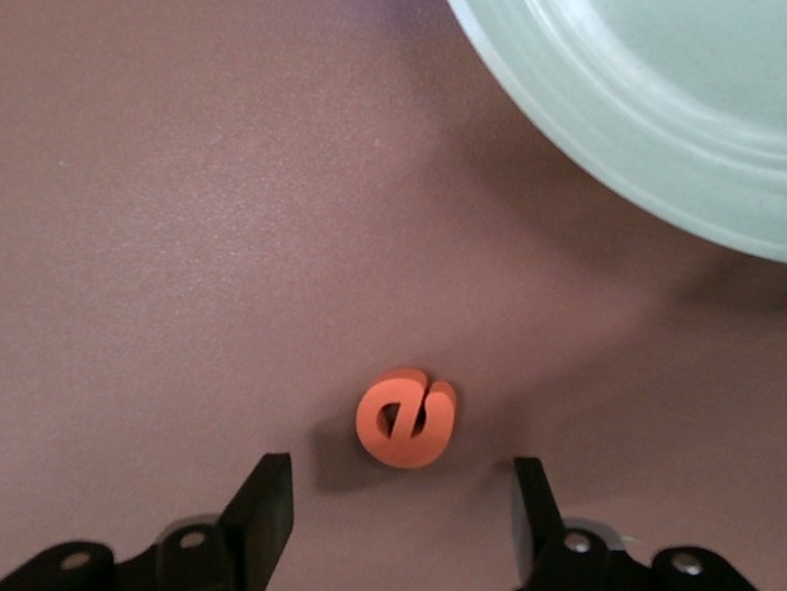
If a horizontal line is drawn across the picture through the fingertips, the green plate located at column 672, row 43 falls above it.
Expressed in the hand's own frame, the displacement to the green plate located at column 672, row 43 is 0.062 metres right, 0.114 metres up and 0.021 metres back.
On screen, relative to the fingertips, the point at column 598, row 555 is lower.
